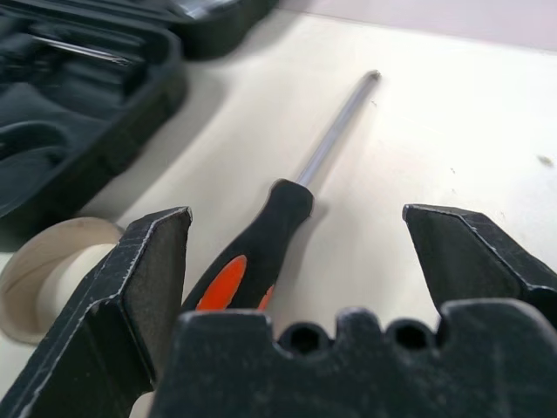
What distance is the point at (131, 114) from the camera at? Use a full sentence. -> The distance from the camera to the point at (131, 114) is 16.5 cm.
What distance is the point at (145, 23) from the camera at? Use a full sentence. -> The distance from the camera to the point at (145, 23) is 21.0 cm.
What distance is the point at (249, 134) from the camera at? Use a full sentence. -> The distance from the camera to the point at (249, 134) is 18.6 cm.
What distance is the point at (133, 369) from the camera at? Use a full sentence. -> The distance from the camera to the point at (133, 369) is 6.2 cm.
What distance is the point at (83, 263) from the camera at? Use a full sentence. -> The distance from the camera to the point at (83, 263) is 14.7 cm.
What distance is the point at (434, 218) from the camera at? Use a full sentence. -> The distance from the camera to the point at (434, 218) is 8.7 cm.
